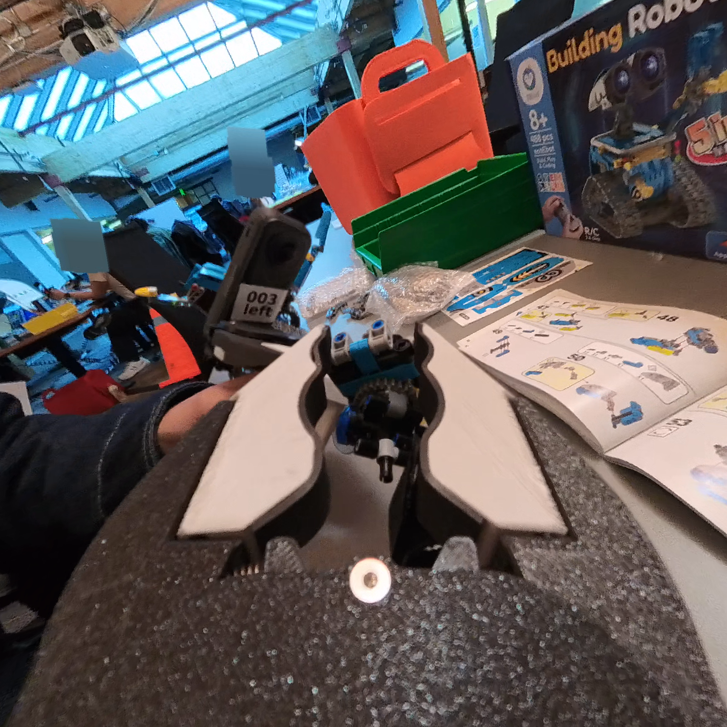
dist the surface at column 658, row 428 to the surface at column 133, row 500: 257 mm
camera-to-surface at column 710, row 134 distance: 253 mm
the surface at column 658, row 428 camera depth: 199 mm
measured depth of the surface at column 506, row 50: 1123 mm
